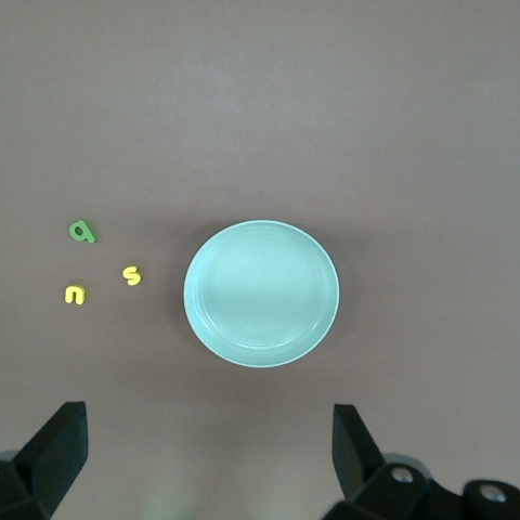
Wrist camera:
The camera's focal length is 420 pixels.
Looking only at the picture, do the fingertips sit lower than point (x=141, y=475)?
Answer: No.
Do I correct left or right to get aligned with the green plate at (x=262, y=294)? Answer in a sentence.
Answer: Relative to the gripper, the green plate at (x=262, y=294) is on the right.
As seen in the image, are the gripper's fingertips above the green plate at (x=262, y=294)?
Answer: No.
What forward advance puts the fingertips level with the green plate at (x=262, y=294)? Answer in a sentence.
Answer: To be level with the green plate at (x=262, y=294), the gripper must still advance 394 millimeters.
